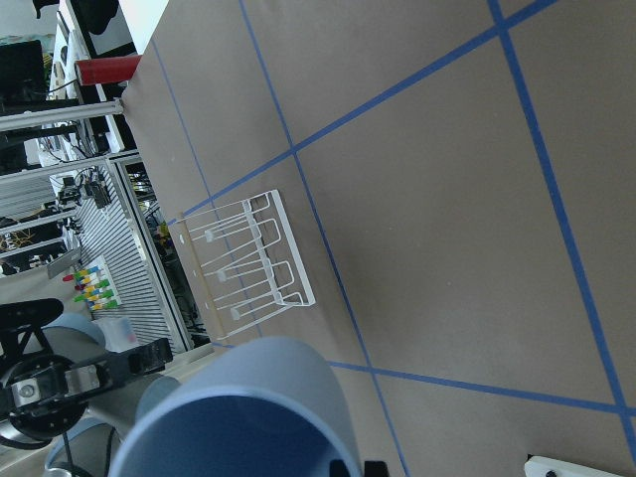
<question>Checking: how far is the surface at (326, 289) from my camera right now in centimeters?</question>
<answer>~78.2 cm</answer>
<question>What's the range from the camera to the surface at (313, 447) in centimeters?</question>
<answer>~19.1 cm</answer>
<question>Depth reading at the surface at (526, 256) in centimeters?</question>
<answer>~46.2 cm</answer>
